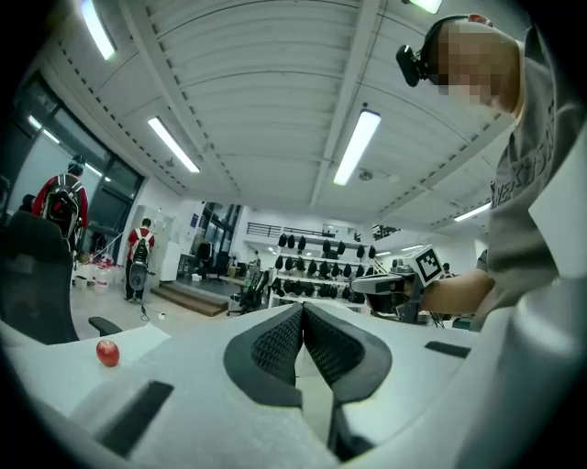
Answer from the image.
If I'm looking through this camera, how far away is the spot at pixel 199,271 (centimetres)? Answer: 413.3 centimetres
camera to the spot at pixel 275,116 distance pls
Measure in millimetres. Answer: 1422 millimetres
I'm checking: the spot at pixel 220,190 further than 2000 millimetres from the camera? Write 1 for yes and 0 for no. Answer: 1
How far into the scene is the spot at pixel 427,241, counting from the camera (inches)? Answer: 166.2 inches
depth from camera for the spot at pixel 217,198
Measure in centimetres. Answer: 341.9 centimetres
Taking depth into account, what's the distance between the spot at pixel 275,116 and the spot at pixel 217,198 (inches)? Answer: 110.9 inches
